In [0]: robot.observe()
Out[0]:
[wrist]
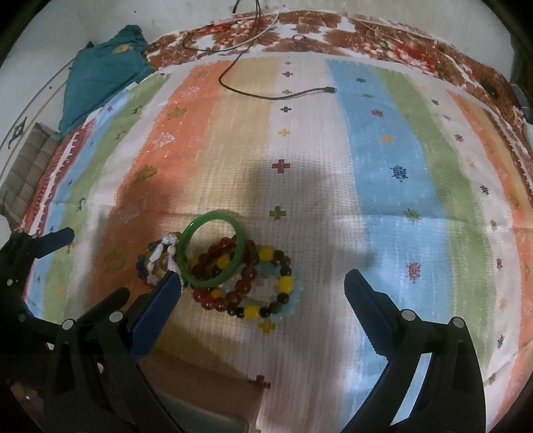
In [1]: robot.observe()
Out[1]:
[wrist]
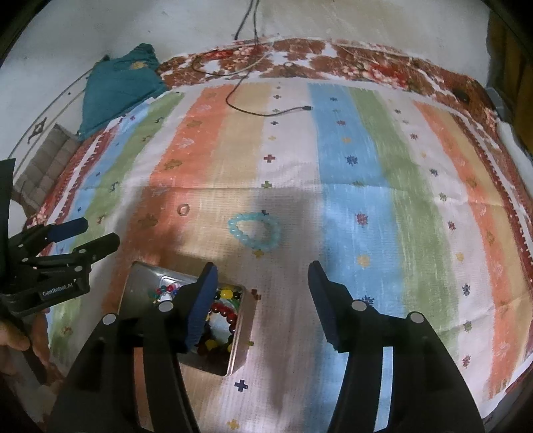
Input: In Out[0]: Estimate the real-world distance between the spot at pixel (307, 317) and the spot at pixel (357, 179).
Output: 14.9 cm
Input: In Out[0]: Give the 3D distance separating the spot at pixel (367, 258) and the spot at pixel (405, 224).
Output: 6.0 cm
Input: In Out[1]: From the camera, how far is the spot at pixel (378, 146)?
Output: 33.7 cm
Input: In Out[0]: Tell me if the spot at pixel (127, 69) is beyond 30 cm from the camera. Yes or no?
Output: Yes
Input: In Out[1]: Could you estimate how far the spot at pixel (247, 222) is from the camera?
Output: 28.4 cm
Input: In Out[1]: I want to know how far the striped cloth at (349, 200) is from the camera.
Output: 28.0 cm
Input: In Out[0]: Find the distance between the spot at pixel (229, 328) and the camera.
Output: 16.3 cm
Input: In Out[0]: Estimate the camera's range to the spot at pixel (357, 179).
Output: 20.5 cm
